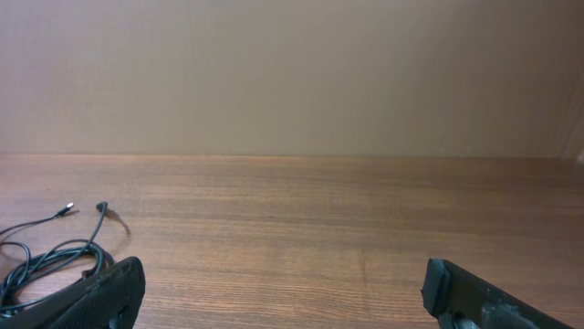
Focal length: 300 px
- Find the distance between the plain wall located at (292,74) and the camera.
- The depth is 0.567 m.
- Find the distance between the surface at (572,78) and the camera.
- The depth is 0.540 m.
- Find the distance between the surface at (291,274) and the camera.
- The depth is 0.339 m.
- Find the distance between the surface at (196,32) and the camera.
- The depth is 0.543 m.
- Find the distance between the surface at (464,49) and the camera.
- The depth is 0.529 m.
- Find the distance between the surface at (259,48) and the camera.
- The depth is 0.549 m.
